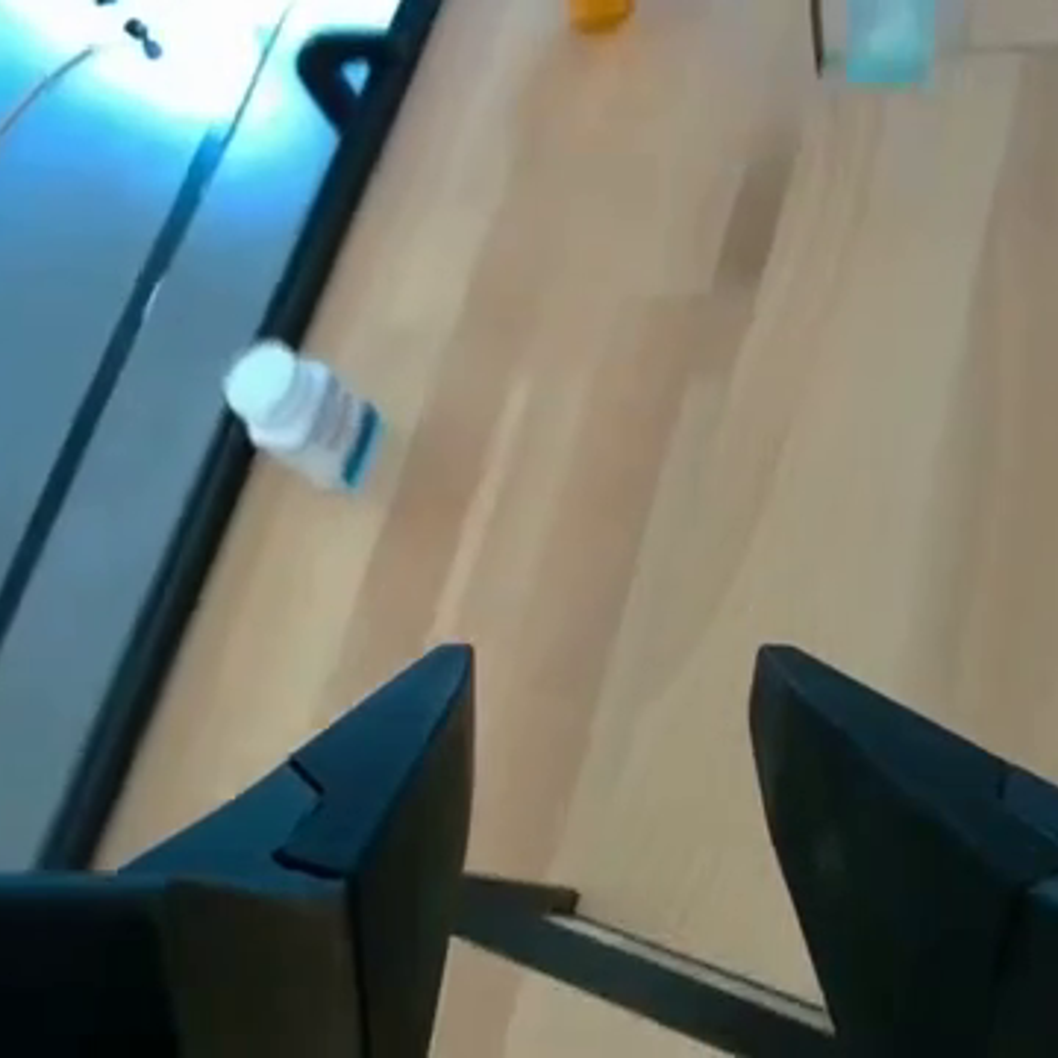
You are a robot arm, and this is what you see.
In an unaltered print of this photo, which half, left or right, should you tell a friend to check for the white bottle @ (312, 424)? left
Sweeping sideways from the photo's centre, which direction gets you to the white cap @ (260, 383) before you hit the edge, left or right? left
